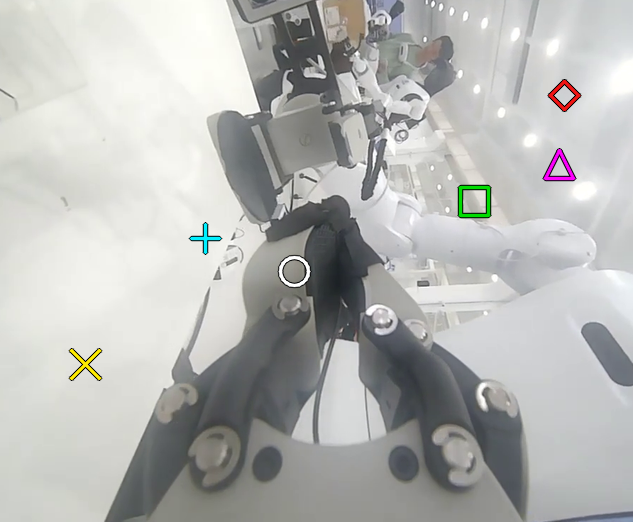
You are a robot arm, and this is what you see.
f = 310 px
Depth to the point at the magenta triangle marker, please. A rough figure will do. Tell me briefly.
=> 428 cm or so.
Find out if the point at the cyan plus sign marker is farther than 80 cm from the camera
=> No
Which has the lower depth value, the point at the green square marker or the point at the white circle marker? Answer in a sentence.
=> The point at the white circle marker is nearer the lens.
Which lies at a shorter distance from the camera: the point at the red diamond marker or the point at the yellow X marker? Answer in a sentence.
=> The point at the yellow X marker is nearer.
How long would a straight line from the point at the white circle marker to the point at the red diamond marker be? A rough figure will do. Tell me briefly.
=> Estimated: 577 cm.
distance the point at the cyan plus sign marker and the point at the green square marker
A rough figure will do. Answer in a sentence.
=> I'd say 585 cm.
